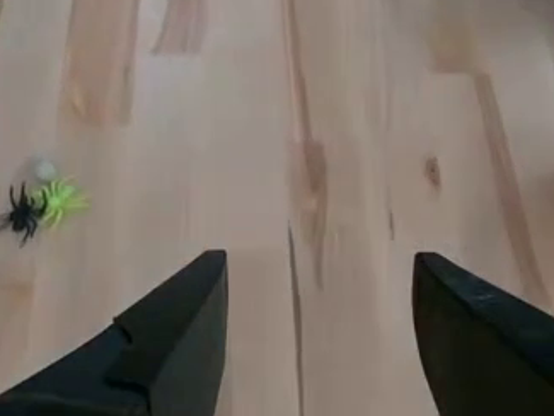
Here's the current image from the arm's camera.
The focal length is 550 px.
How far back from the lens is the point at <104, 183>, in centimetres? 30.3
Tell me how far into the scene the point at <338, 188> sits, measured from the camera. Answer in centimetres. 30.7
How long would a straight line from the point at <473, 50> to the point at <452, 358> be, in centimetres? 30.3
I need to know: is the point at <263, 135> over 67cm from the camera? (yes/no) no
